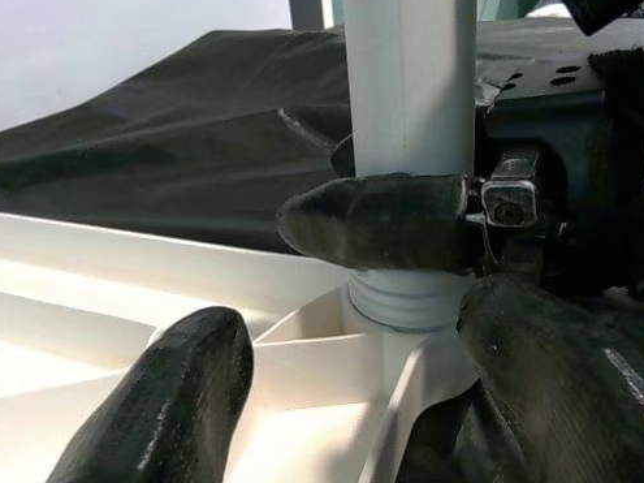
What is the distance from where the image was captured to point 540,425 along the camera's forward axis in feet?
0.245

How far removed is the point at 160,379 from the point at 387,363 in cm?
11.9

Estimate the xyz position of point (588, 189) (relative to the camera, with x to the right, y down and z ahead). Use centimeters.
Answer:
(6.7, -1.3, 13.3)

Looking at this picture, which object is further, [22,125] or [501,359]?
[22,125]

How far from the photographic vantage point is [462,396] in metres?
0.183

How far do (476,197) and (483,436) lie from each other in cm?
8.1

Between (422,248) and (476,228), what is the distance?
1.6cm

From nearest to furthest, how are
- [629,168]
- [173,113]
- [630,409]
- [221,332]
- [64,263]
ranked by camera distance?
1. [630,409]
2. [221,332]
3. [629,168]
4. [64,263]
5. [173,113]

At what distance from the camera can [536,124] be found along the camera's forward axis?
137 mm

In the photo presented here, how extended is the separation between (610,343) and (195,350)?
5.7cm

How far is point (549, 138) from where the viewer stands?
5.32 inches

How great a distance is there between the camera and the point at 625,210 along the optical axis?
0.432 ft

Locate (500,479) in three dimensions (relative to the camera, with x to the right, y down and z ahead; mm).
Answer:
(54, 72, 158)

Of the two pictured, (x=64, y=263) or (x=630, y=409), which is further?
(x=64, y=263)

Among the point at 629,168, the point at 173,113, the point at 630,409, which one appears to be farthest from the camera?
the point at 173,113

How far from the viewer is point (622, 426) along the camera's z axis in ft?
0.197

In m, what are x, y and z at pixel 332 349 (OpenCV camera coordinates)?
(0.003, 0.036, 0.171)

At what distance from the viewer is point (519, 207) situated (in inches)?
5.08

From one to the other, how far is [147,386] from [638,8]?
0.422ft

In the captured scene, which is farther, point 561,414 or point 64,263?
point 64,263

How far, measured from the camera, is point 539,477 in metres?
0.075

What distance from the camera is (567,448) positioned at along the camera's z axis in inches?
2.66

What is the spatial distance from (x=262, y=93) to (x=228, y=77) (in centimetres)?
6.8
